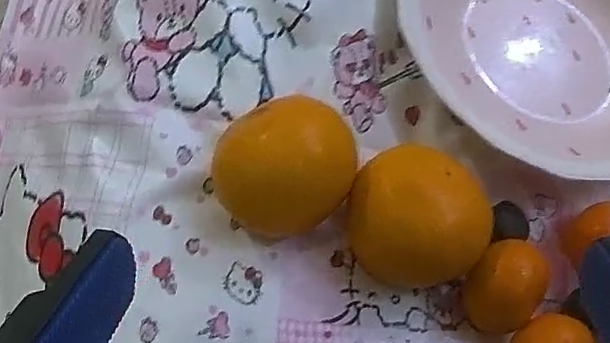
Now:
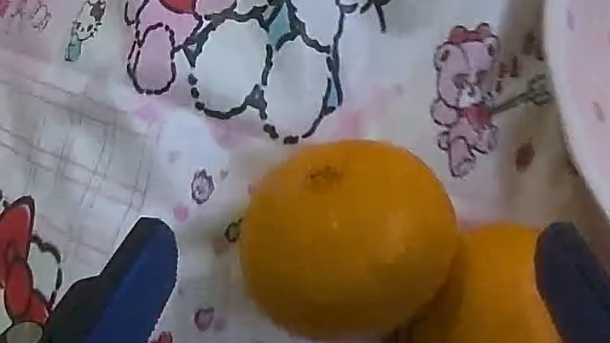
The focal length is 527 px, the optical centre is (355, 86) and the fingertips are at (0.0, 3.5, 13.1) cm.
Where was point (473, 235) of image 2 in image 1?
[376, 161]
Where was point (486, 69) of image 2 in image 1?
[369, 58]
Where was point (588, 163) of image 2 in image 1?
[466, 113]
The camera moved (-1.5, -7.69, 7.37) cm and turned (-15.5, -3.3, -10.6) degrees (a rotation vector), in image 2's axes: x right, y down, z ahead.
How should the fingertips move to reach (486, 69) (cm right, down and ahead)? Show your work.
Same point in image 1: (369, 58)
Lens distortion: small
Without the rotation = (369, 58) rotated by (15.5, 3.3, 10.6) degrees = (420, -84)
Disparity in y = -84 - 69 = -153 px
Pixels from centre = -84 - 86 = -170 px
Depth = (focal length * move down - pixels from centre * move ahead) / disparity = (527 * (-7.69) - (-170) * 7.37) / (-153) = (-4052.63 - (-1252.9)) / (-153) = -2799.73 / (-153) = 18.3 cm
Right of the camera: about 4.7 cm
Down from the camera: about -0.6 cm
Offset = (right, down, depth) - fingertips = (4.7, -0.6, 18.3) - (0.0, 3.5, 13.1) = (4.7, -4.1, 5.2) cm
Between the fingers? no
